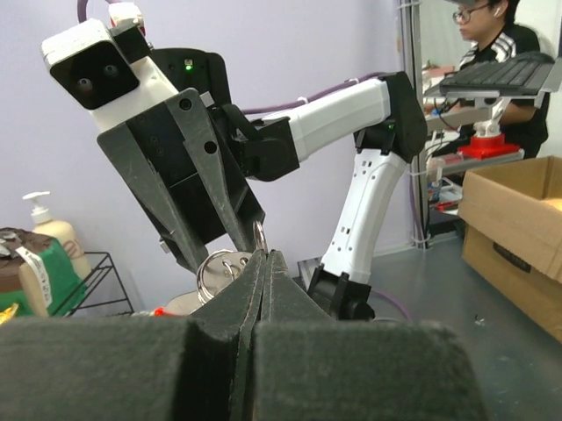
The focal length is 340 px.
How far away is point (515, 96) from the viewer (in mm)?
535

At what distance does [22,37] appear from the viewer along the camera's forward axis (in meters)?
0.61

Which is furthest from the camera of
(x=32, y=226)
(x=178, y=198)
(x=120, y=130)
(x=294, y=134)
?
(x=32, y=226)

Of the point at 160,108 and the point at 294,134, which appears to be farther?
the point at 294,134

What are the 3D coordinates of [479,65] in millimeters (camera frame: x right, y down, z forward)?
(408, -312, 709)

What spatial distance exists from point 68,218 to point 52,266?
0.22m

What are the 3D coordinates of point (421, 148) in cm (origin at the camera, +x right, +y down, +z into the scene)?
(20.4, -9.8, 50.6)

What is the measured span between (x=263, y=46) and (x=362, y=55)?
0.20 metres

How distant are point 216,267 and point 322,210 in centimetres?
66.3

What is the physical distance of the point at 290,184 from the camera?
77.5 cm

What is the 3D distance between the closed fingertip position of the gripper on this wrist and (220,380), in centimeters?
9.6

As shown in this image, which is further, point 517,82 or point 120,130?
point 517,82

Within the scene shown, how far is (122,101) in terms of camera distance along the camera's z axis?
0.23 metres

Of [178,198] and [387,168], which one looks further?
[387,168]

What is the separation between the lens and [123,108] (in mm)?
225

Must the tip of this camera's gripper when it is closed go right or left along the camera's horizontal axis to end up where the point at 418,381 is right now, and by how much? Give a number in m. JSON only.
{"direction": "right", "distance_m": 0.018}

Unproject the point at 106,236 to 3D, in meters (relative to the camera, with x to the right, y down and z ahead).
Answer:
(-0.393, 0.048, 0.759)

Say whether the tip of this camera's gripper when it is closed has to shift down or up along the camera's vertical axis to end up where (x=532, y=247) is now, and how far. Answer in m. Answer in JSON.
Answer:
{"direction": "down", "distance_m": 0.028}

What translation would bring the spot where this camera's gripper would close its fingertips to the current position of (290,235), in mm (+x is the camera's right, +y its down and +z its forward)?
(23, 31, 671)

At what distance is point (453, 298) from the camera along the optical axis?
633 millimetres

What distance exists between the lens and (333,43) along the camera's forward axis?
669mm

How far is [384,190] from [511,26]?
147.6cm

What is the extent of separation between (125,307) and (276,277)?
803mm

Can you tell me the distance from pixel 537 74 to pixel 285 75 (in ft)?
1.47

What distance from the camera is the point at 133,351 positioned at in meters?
0.03

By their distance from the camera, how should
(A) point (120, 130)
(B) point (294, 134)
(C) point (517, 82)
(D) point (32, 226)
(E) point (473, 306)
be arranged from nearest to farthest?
(A) point (120, 130), (B) point (294, 134), (C) point (517, 82), (E) point (473, 306), (D) point (32, 226)

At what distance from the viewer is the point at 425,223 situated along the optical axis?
80.7 centimetres
